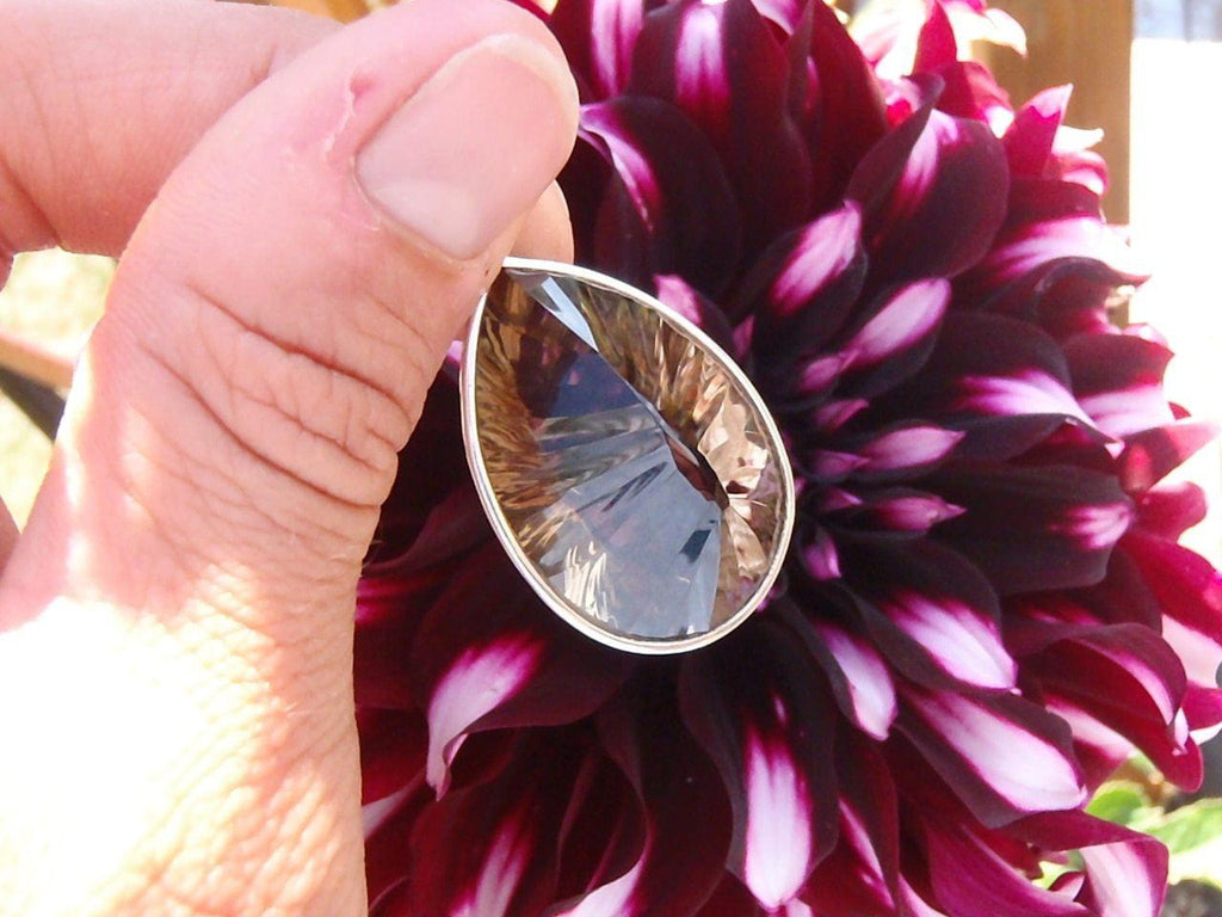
The span of the silver setting located at 507,528 from edge to edge is 21 mm.
A grasp on the pendant located at 623,460 requires a jaw opening of about 21 mm.
Measured from the camera, the silver setting located at 507,528 is 117 mm away.
